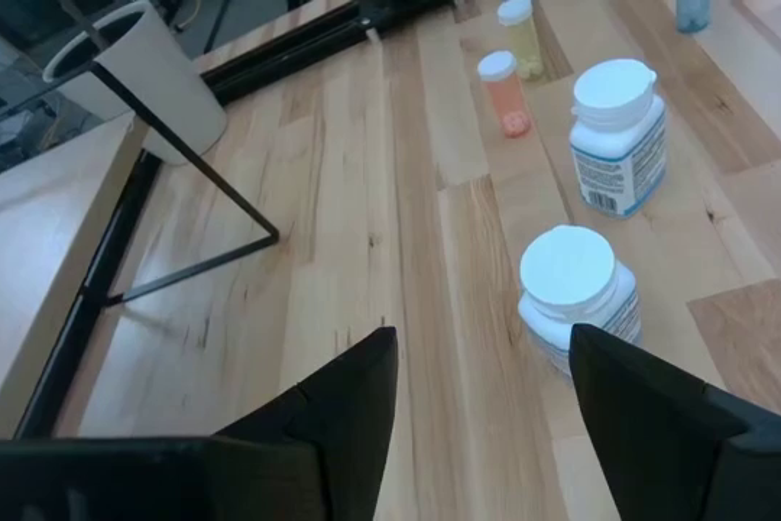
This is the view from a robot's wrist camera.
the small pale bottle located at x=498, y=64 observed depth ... 0.333 meters
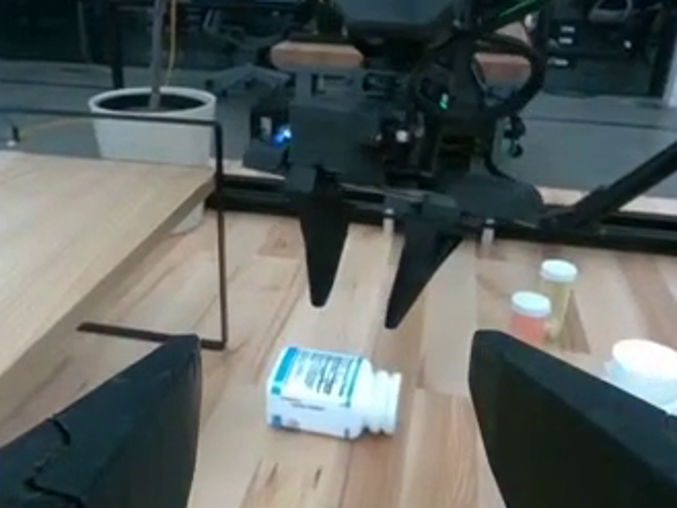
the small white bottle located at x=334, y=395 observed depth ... 0.422 meters
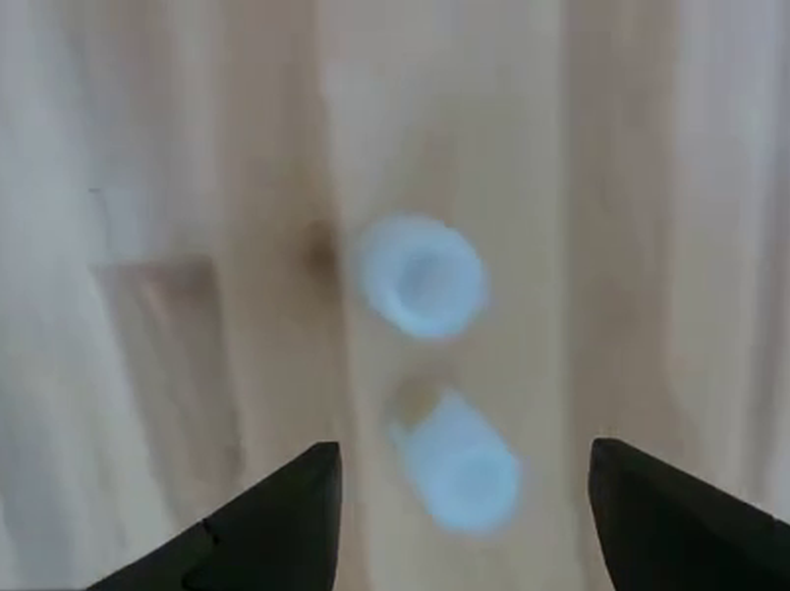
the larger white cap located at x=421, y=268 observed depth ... 0.178 meters
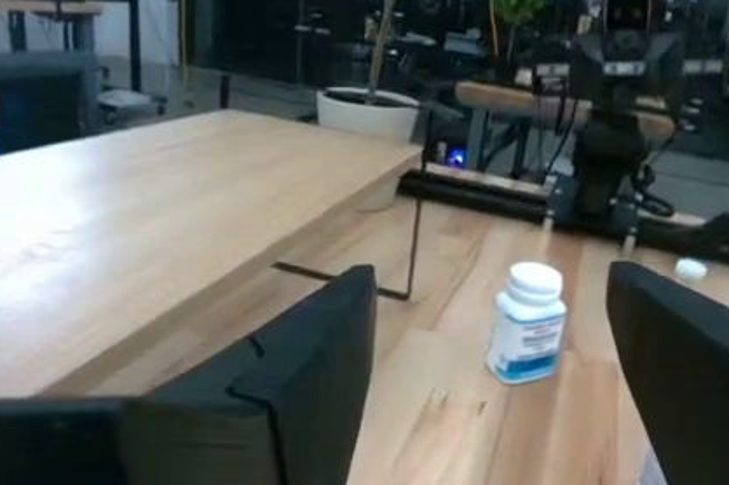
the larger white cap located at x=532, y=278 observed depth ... 0.417 meters
